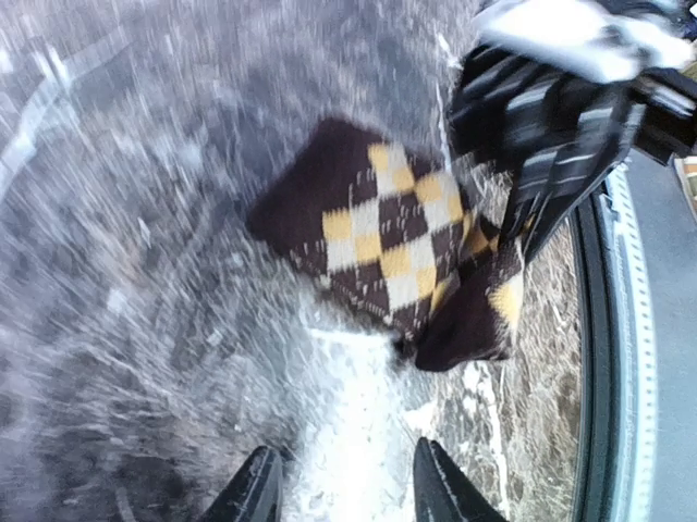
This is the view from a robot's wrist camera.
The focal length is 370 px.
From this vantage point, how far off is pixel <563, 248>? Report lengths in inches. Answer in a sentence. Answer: The distance from the camera to pixel <563, 248> is 8.9 inches.
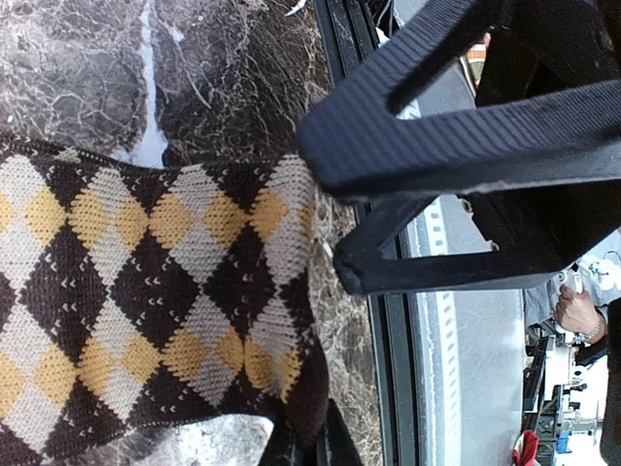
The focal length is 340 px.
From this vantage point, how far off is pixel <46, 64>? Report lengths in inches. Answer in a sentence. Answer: The distance from the camera to pixel <46, 64> is 3.1 inches.
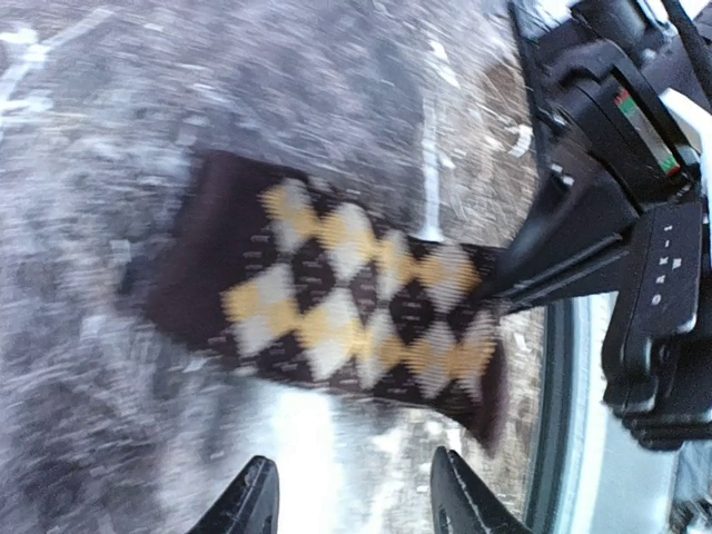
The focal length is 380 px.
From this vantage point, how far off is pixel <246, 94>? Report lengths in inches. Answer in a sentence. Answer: The distance from the camera to pixel <246, 94> is 6.4 inches.
